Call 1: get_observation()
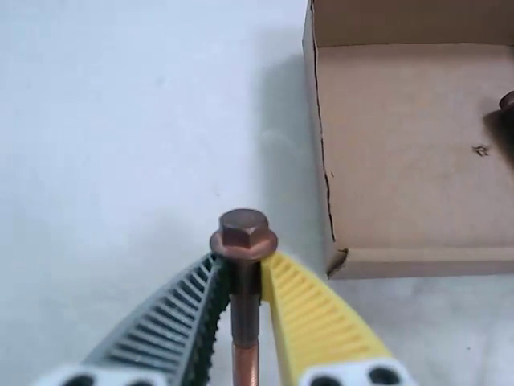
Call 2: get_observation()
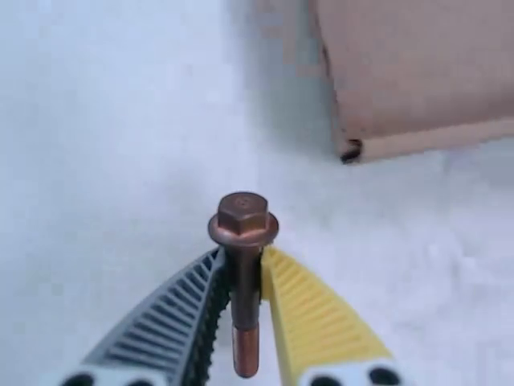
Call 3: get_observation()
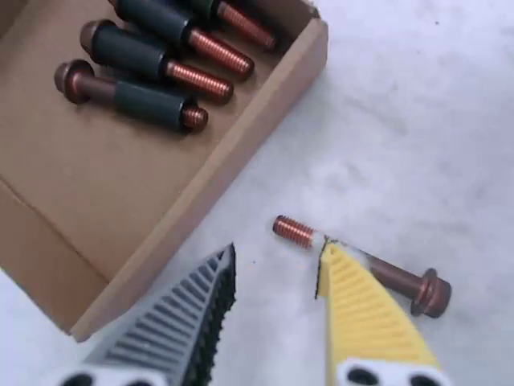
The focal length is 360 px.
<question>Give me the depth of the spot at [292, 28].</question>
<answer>15.2 centimetres</answer>
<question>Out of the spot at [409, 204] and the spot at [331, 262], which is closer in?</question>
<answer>the spot at [331, 262]</answer>
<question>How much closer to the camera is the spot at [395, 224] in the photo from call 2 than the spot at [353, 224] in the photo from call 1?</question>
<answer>3.3 centimetres</answer>
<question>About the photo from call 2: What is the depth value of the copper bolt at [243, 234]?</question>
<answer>11.0 centimetres</answer>
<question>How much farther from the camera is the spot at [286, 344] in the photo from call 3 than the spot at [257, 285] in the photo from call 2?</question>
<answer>4.7 centimetres</answer>
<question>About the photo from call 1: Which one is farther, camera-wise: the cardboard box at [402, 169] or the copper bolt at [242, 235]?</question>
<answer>the cardboard box</answer>
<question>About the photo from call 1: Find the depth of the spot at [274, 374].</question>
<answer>16.0 centimetres</answer>
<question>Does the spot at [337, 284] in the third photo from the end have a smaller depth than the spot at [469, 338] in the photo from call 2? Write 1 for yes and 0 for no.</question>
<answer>0</answer>
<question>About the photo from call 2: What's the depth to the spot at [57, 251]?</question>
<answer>16.6 centimetres</answer>
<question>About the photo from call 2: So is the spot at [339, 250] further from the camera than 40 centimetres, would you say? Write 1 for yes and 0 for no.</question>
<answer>0</answer>
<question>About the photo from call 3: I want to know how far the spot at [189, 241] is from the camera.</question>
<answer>17.9 centimetres</answer>
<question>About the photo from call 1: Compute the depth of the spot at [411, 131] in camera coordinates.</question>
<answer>21.2 centimetres</answer>
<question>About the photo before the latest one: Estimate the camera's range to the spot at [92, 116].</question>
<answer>16.6 centimetres</answer>
